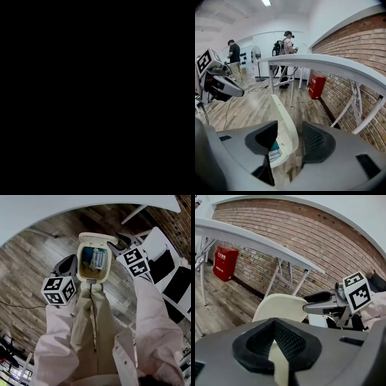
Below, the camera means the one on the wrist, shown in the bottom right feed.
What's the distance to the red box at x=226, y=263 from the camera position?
approx. 75.8 centimeters
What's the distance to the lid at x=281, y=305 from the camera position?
approx. 21.2 centimeters
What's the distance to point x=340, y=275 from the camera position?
approx. 85.2 centimeters
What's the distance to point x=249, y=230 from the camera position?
approx. 73.8 centimeters
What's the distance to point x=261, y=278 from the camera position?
approx. 98.4 centimeters
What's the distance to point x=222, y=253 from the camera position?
approx. 70.4 centimeters
